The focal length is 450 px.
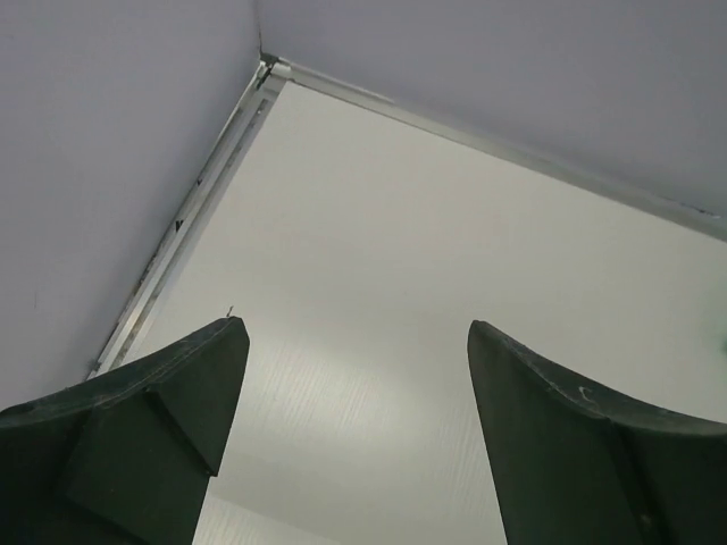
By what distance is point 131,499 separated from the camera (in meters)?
0.080

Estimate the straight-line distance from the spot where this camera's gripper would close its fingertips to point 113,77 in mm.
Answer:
371

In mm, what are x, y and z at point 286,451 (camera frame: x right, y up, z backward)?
(-89, -189, -481)

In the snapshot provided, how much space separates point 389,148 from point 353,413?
1.216 ft

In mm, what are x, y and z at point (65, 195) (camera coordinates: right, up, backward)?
(-262, 70, -380)

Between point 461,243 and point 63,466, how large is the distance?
567mm

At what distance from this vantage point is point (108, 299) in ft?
1.632

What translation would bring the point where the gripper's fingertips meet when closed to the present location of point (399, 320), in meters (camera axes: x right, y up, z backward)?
(0.043, -0.038, -0.399)

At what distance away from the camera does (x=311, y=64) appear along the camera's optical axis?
654 millimetres

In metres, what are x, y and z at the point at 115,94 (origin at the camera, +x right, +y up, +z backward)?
(-0.226, 0.163, -0.393)

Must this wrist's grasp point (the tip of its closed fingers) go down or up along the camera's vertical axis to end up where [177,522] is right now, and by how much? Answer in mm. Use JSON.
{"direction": "down", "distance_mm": 39}

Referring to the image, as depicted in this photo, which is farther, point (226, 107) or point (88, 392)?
point (226, 107)

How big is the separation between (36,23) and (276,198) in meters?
0.318

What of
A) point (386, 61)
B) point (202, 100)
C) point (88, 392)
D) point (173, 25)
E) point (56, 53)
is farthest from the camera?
point (386, 61)

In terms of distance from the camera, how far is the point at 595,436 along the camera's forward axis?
6.2 centimetres

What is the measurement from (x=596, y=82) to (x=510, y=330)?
313mm

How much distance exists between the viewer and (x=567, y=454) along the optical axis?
2.82 inches

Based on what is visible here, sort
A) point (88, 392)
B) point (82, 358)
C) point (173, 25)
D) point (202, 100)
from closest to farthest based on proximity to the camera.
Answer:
1. point (88, 392)
2. point (173, 25)
3. point (82, 358)
4. point (202, 100)

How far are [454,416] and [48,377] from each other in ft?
1.425

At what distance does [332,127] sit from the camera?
2.113 feet

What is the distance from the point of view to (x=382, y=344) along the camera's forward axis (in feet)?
1.756

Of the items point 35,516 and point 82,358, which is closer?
point 35,516

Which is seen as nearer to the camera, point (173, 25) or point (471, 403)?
point (173, 25)

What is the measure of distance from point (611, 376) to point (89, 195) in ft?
2.020

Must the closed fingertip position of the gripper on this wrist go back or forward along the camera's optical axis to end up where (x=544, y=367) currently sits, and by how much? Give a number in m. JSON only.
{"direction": "back", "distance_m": 0.051}

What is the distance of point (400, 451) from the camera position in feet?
1.621

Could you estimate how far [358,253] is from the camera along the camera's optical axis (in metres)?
0.575
